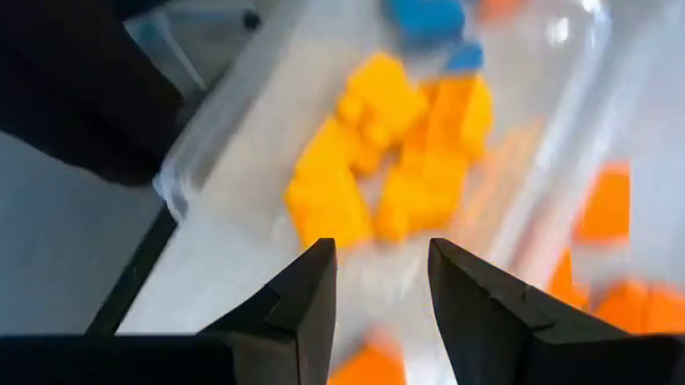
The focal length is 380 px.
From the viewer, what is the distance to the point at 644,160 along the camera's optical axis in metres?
0.363

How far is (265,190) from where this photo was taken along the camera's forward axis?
374mm

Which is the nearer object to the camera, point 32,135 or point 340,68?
point 340,68

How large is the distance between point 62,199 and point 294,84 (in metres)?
1.162

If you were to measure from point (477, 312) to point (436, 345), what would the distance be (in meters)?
0.273

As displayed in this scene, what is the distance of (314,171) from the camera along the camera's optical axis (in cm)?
33.9

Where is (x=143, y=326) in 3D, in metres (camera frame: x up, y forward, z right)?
(-0.119, 0.338, -0.177)

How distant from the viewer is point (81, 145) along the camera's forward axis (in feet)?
2.896

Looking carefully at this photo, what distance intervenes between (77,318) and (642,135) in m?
1.336

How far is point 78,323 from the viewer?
1.076 metres

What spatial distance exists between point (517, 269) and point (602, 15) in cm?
31.4

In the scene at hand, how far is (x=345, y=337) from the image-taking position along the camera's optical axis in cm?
32.6

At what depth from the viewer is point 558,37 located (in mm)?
417

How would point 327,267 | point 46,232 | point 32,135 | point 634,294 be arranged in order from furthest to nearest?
point 46,232 > point 32,135 > point 634,294 > point 327,267

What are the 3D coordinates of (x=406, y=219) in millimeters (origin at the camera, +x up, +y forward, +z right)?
(-23, 322, 54)

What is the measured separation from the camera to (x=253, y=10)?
1476 mm

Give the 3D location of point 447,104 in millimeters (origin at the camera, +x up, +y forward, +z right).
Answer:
(75, 323, 90)

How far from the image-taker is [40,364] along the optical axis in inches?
1.37

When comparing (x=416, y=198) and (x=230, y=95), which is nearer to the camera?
(x=416, y=198)

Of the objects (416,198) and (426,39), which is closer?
(416,198)

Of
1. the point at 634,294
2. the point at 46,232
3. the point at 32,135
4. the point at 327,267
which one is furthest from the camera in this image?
the point at 46,232

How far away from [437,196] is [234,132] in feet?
0.711

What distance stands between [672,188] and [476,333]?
0.400 meters
